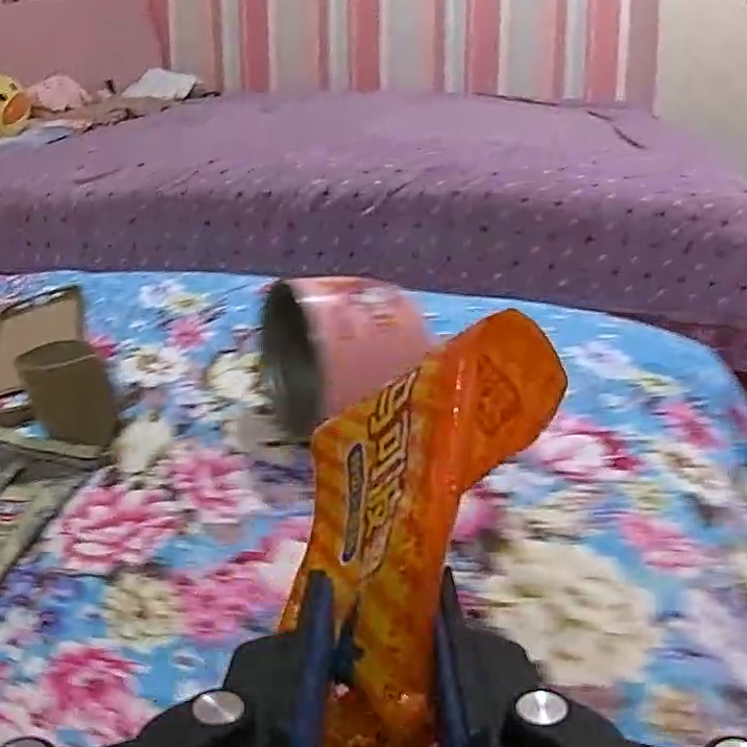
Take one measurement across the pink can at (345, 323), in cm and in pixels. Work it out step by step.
Actual size ≈ 8.5 cm
Edge pixels: (264, 378), (399, 288)
Size in pixels = sqrt((399 - 264)^2 + (378 - 288)^2) = 162 px
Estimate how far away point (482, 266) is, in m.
0.946
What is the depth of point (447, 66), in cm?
254.2
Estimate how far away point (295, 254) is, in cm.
99.7
